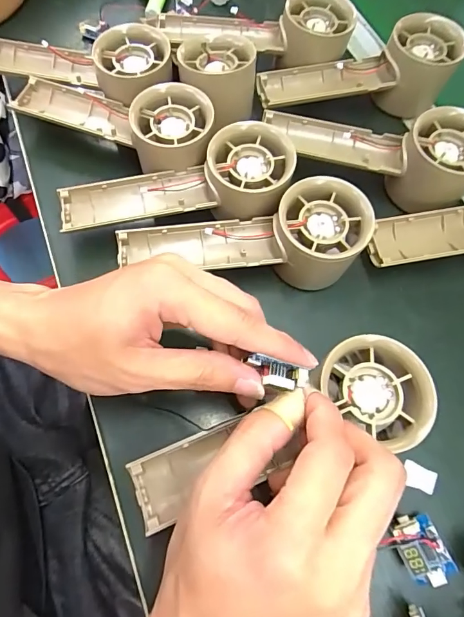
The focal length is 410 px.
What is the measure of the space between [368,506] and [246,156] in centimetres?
20.9

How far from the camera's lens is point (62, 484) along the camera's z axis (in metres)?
0.376

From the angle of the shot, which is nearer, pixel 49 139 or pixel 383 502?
pixel 383 502

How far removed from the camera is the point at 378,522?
163mm

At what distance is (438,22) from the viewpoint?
12.12 inches

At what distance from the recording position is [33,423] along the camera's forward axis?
1.223 feet

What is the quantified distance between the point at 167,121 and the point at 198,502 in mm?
238

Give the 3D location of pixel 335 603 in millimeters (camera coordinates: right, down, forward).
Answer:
(35, 101, 157)

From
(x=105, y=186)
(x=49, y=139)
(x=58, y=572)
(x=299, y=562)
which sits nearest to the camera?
(x=299, y=562)

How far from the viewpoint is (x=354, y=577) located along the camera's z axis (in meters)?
0.158

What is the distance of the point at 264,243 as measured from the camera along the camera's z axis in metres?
0.269

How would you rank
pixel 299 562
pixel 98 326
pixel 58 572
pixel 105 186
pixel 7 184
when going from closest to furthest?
pixel 299 562 → pixel 98 326 → pixel 105 186 → pixel 58 572 → pixel 7 184

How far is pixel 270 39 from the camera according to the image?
327 millimetres

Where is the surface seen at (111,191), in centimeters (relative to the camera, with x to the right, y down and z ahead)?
(-8.4, -8.3, 27.6)

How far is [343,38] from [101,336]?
0.296 meters

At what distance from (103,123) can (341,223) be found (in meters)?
0.196

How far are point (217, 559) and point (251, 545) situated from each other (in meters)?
0.015

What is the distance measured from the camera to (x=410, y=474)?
0.254 meters

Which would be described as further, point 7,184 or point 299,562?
point 7,184

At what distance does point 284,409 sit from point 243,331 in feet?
0.131

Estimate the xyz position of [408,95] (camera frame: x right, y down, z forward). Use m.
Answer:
(0.141, -0.174, 0.323)

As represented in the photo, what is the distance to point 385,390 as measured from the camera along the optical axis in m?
0.226

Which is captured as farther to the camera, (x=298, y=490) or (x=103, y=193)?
(x=103, y=193)
